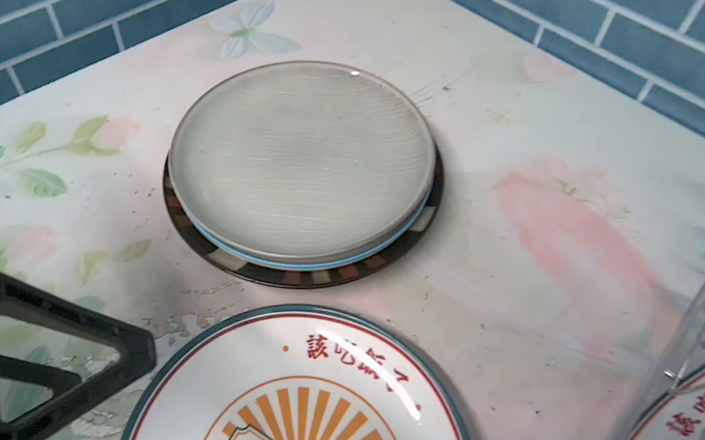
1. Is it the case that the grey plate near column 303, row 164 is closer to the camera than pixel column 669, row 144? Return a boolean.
true
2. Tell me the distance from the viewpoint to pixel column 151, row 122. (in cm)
about 45.7 centimeters
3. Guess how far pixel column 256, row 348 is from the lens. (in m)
about 0.301 meters
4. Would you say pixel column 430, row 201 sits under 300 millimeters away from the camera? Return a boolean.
false
